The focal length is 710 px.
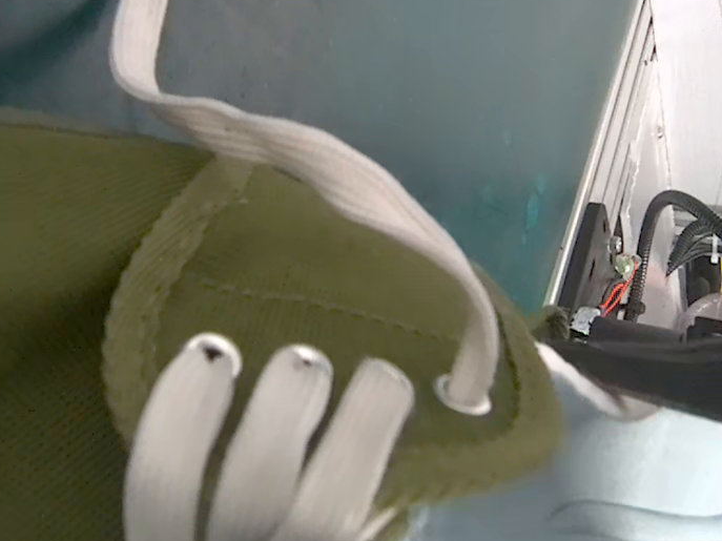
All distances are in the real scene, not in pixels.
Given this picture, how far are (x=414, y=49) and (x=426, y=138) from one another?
31 millimetres

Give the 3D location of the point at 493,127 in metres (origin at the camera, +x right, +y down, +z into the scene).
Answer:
(0.059, -0.062, 0.317)

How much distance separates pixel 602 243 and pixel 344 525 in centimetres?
42.0

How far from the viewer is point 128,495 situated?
3.57 inches

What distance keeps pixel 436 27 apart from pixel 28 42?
169 mm

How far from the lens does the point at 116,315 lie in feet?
0.370

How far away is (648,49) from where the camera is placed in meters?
0.576

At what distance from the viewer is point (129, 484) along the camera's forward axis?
9.1 cm

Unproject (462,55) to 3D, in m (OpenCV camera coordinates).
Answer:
(0.041, -0.083, 0.282)

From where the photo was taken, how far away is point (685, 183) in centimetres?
70.9

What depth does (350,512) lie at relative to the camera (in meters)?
0.089

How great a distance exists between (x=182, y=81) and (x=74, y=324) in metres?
0.060

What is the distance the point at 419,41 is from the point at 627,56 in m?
0.332

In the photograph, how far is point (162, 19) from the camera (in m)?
0.149

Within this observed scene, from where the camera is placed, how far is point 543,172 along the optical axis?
15.17 inches

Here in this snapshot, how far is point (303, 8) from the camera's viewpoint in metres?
0.191

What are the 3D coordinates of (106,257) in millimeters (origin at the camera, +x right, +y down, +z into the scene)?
(-46, -3, 125)
